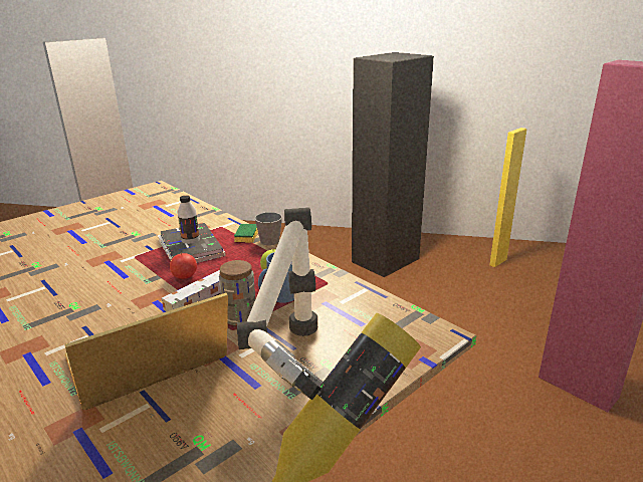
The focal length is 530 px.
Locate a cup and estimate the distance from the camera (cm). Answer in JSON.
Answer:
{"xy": [269, 229], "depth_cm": 162.7}

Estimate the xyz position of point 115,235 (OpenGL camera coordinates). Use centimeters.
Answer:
(-68.8, 1.8, -174.9)

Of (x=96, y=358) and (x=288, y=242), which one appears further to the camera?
(x=288, y=242)

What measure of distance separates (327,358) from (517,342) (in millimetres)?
1804

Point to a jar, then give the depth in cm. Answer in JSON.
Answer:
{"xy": [237, 289], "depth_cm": 121.5}

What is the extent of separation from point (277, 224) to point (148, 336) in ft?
2.319

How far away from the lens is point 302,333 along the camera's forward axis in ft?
4.000

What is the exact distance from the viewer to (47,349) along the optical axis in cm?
119.7

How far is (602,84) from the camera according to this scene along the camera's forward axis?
6.002 ft

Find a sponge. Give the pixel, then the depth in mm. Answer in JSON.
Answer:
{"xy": [246, 233], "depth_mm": 1683}

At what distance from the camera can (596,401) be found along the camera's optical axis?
7.304 ft

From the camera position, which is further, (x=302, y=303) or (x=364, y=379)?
(x=302, y=303)

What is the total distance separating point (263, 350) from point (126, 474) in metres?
0.305

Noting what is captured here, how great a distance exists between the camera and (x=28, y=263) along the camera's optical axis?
157.9 centimetres

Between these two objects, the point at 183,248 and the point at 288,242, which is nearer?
the point at 288,242

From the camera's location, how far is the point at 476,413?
221.8cm

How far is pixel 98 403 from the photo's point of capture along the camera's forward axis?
1.031 meters

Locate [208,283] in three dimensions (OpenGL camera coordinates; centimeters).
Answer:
(-29.7, -11.2, -138.0)

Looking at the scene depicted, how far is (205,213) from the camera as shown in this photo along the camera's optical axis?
1.907m

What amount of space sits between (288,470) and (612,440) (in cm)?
183.3

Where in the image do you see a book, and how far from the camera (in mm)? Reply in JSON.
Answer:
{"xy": [196, 248], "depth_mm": 1588}
